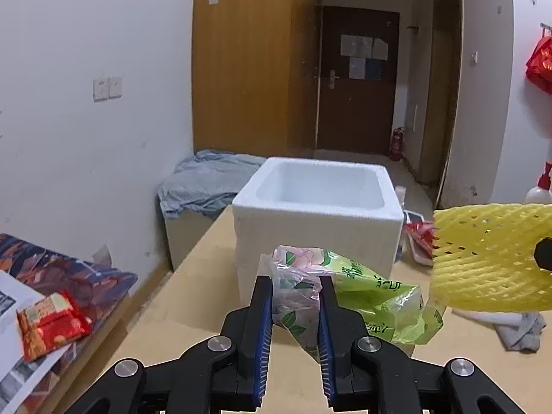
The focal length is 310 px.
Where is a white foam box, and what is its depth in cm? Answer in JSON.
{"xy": [294, 215], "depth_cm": 30.0}
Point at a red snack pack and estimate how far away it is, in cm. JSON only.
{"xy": [54, 321], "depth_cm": 28.4}
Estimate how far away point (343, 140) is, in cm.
417.5
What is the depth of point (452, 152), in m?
2.236
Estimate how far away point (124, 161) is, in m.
1.170
